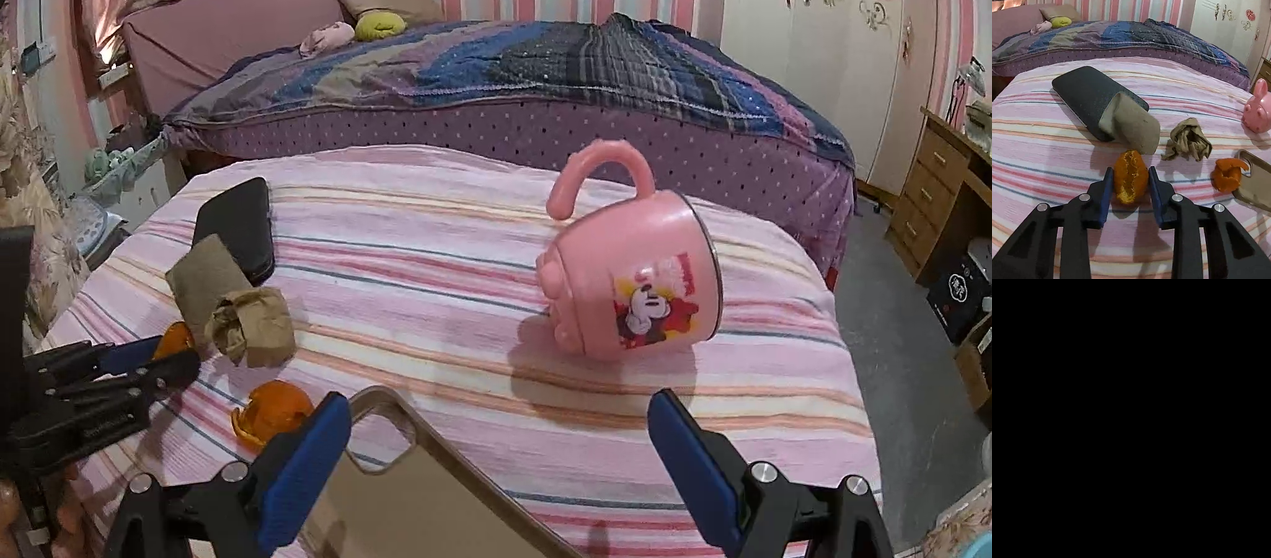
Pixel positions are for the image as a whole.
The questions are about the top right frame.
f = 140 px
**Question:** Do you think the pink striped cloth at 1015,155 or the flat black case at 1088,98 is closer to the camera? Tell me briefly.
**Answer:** The pink striped cloth is nearer the lens.

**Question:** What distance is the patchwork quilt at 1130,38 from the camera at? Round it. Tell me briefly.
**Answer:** It's about 59 centimeters away.

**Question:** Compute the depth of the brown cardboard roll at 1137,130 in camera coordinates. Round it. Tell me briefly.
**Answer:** Estimated at 12 centimeters.

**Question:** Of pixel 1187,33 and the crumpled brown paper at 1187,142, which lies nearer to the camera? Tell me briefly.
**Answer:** The crumpled brown paper at 1187,142 is closer.

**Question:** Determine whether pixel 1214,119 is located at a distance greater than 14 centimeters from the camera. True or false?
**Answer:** true

